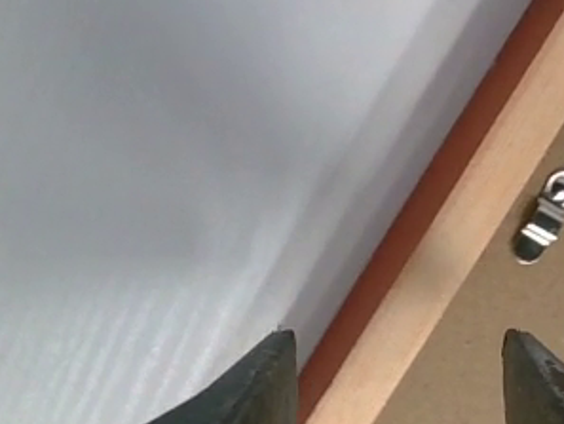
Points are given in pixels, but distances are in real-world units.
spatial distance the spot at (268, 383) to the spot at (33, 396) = 7.5 centimetres.
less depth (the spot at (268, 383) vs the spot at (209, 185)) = The spot at (268, 383).
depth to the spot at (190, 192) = 16.6 centimetres.
